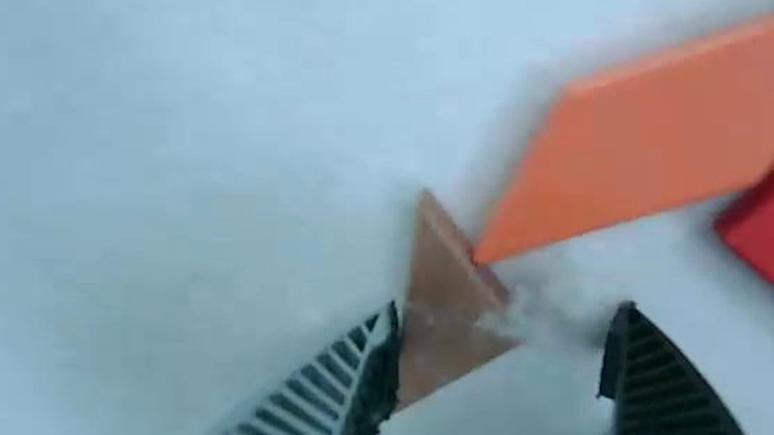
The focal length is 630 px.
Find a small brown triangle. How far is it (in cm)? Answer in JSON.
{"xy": [443, 299], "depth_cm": 12.7}
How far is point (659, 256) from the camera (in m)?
0.121
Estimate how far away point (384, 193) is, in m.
0.125
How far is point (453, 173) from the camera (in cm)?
12.2
